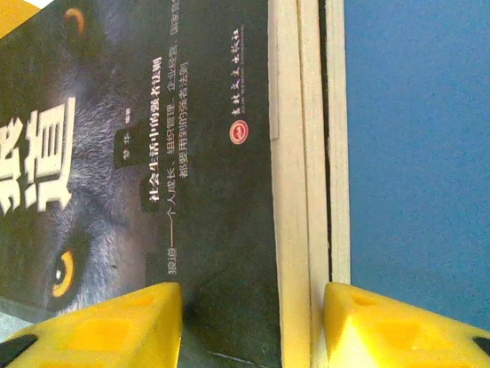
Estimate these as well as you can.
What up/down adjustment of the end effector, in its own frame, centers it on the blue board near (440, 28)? Move 6.5 cm up.
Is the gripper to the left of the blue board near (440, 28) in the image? yes
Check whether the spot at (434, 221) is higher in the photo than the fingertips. Yes.
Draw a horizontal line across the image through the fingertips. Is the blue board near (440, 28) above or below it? In the image, the blue board near (440, 28) is above the fingertips.
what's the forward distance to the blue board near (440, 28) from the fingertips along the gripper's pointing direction Close to 4.6 cm.
